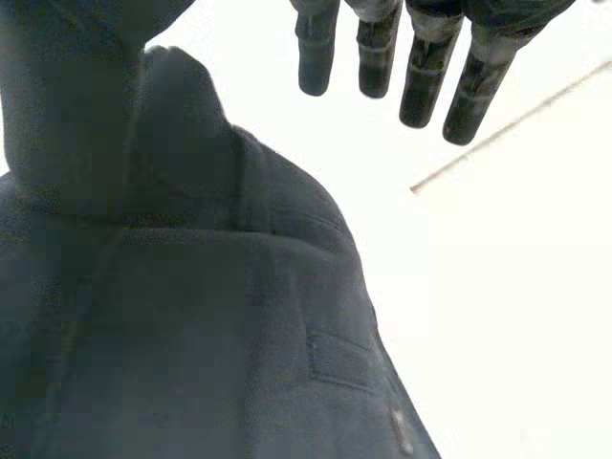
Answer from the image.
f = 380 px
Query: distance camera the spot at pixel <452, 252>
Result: 72.1 centimeters from the camera.
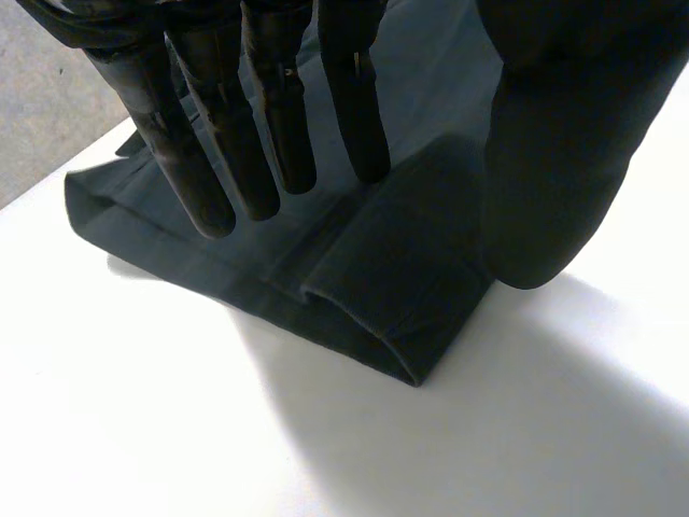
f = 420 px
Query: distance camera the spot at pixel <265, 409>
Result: 13.6 centimeters from the camera.
